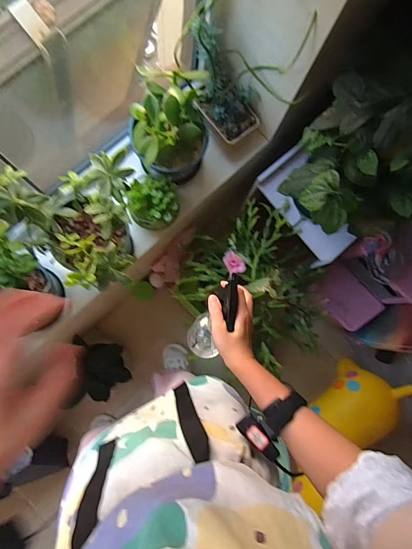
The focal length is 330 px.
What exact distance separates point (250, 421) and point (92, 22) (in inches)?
33.88

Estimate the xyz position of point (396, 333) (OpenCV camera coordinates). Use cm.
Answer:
(65.9, 20.6, 111.1)

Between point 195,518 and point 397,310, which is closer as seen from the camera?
point 195,518

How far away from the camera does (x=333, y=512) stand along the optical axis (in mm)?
317

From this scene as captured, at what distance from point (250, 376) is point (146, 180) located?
23.13 inches

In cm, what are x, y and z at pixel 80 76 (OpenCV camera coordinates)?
(-31.2, -49.1, 85.3)

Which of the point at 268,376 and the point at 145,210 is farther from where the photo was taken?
the point at 145,210

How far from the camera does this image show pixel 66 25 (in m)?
0.721

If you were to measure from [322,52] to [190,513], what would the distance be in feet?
2.517

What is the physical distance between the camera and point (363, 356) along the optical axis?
1.269 m

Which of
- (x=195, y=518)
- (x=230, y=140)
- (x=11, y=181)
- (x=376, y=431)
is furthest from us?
(x=376, y=431)

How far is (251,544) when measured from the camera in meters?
0.207

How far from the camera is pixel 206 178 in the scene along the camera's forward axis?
97.1 centimetres

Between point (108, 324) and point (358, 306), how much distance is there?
943 millimetres

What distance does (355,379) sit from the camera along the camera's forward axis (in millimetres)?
1172

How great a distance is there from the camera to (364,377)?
117.4cm

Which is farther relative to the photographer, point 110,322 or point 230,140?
point 110,322

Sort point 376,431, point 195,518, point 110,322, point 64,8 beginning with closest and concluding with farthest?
point 195,518 → point 64,8 → point 376,431 → point 110,322

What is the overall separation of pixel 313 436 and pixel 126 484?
23.4 cm

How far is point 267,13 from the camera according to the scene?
2.249 feet

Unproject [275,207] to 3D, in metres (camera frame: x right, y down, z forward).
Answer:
(0.213, -0.204, 1.010)

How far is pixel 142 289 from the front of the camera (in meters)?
1.260

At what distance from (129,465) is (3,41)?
2.660ft
